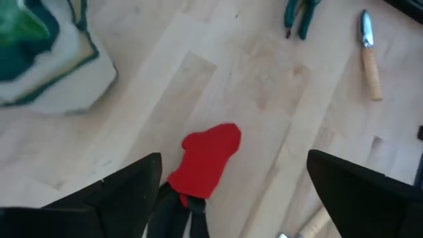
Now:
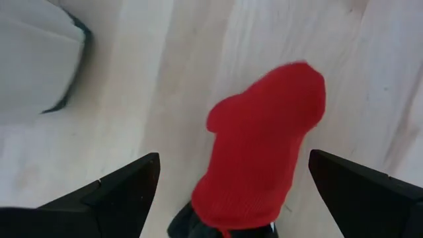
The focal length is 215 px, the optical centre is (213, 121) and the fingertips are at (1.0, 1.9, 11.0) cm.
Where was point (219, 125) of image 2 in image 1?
[189, 146]
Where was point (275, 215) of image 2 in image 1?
[207, 193]
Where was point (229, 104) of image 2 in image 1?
[196, 136]
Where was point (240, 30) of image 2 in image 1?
[207, 98]
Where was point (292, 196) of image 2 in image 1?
[215, 196]
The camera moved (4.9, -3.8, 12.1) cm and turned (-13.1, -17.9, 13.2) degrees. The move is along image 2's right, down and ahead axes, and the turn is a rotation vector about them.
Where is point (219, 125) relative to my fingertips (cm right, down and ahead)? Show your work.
In image 1: (189, 146)
Lens distortion: small
With the camera's turn undone = (189, 146) rotated by (13.1, 17.9, -13.2) degrees = (257, 94)
Shift in x = 257 - 219 = 38 px
Pixels from centre = 257 - 213 = 44 px
Depth = (focal length × move right - pixels from centre × move ahead) / shift = (215 × 4.9 - 44 × 12.1) / 38 = (1053.5 - 532.4) / 38 = 521.1 / 38 = 13.7 cm
Right of the camera = (x - centre x) × depth / focal length = (219 - 213) × 13.7 / 215 = 0.4 cm
Down from the camera = (y - centre y) × depth / focal length = (125 - 121) × 13.7 / 215 = 0.3 cm
Offset = (right, down, depth) - fingertips = (0.4, 0.3, 13.7) - (1.0, 1.9, 11.0) = (-0.6, -1.6, 2.7) cm
If I closed now, would that point be between the fingertips? no
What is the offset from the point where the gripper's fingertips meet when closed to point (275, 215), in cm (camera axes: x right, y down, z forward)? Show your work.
In image 1: (207, 193)
Lens distortion: small
With the camera's turn undone = (207, 193) rotated by (13.1, 17.9, -13.2) degrees = (286, 135)
Shift in y = 135 - 215 = -80 px
Pixels from centre = 135 - 121 = 14 px
Depth = (focal length × move down - pixels from centre × move ahead) / shift = (215 × (-3.8) - 14 × 12.1) / (-80) = (-817 - 169.4) / (-80) = -986.4 / (-80) = 12.3 cm
Right of the camera = (x - centre x) × depth / focal length = (275 - 213) × 12.3 / 215 = 3.5 cm
Down from the camera = (y - centre y) × depth / focal length = (215 - 121) × 12.3 / 215 = 5.4 cm
Offset = (right, down, depth) - fingertips = (3.5, 5.4, 12.3) - (1.0, 1.9, 11.0) = (2.5, 3.5, 1.3) cm
If I closed now, would that point be between the fingertips? no
